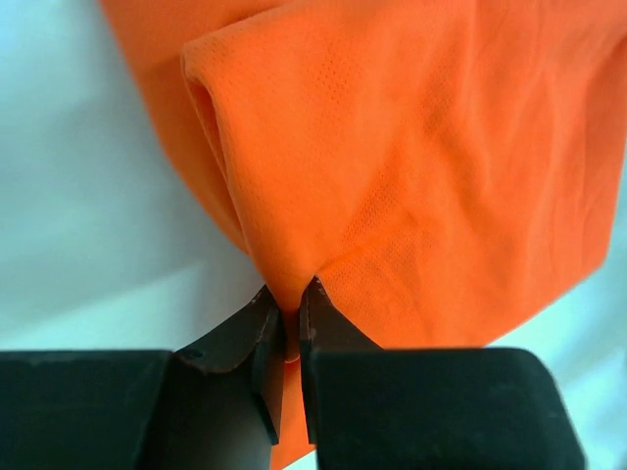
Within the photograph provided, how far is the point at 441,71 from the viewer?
0.155 meters

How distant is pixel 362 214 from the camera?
15.2 centimetres

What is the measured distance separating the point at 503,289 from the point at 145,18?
201 millimetres

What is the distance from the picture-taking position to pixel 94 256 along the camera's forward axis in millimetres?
143

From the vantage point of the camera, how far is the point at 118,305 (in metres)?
0.155

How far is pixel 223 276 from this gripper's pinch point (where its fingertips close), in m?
0.038

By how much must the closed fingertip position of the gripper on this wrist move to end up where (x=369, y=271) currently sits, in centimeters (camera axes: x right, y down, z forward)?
(3.1, -0.4, 0.8)

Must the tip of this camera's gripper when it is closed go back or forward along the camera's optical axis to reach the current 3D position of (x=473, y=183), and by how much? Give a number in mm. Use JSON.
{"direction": "forward", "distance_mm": 26}

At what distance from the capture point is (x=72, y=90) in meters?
0.119

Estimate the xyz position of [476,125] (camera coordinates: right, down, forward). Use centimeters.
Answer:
(7.7, -5.2, 17.1)

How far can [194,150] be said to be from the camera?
0.432ft

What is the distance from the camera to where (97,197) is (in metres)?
0.135

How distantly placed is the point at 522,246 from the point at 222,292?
0.510ft

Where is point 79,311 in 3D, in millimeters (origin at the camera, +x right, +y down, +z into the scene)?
(-89, 28, 149)

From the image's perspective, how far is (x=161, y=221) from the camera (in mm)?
148

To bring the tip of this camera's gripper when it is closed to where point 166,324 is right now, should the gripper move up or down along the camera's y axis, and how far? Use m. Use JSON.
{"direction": "down", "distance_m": 0.021}

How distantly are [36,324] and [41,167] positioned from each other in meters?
0.062

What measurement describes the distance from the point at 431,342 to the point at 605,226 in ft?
0.499

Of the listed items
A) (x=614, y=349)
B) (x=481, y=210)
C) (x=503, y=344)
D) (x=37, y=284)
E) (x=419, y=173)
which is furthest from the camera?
(x=614, y=349)

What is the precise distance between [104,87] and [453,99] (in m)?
0.132

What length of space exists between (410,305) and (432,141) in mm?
72

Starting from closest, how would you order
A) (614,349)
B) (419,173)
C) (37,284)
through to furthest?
1. (37,284)
2. (419,173)
3. (614,349)

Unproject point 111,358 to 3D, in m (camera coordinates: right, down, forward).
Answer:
(-0.017, 0.011, 0.034)

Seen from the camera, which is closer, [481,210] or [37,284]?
[37,284]

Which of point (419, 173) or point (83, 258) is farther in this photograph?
point (419, 173)

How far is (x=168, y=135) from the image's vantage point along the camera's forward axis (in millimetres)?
130

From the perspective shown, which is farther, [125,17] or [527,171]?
[527,171]
